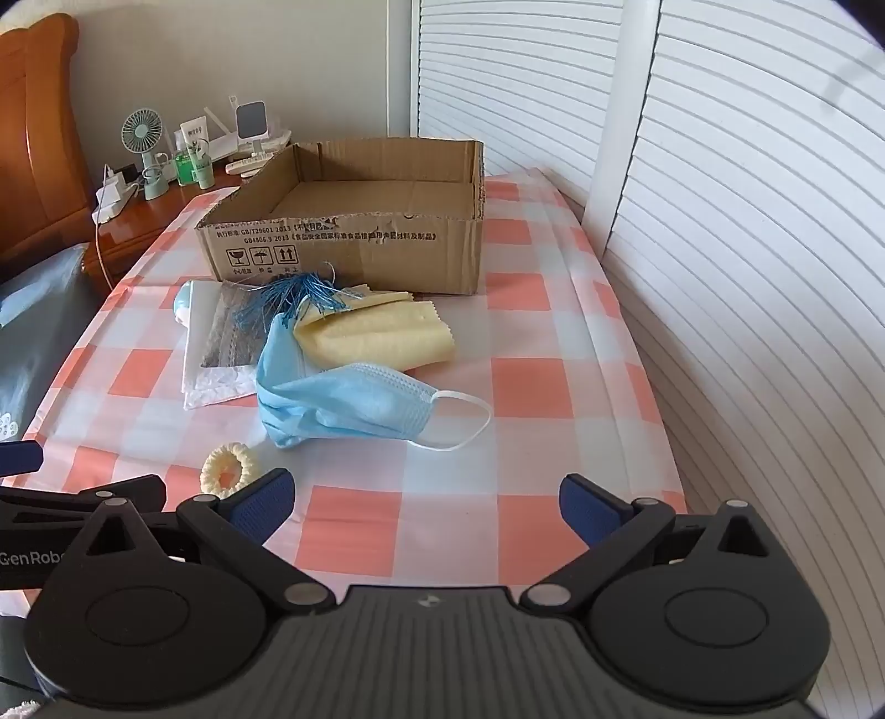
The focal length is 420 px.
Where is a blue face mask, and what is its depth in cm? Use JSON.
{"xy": [352, 400], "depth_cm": 22.6}
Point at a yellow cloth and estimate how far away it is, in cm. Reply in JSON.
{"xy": [382, 328], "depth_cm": 28.5}
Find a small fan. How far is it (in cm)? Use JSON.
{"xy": [142, 128], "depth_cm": 59.6}
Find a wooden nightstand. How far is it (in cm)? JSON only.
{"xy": [124, 238], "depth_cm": 59.1}
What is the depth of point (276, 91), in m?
0.812
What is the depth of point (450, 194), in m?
0.481
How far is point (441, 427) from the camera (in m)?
0.272
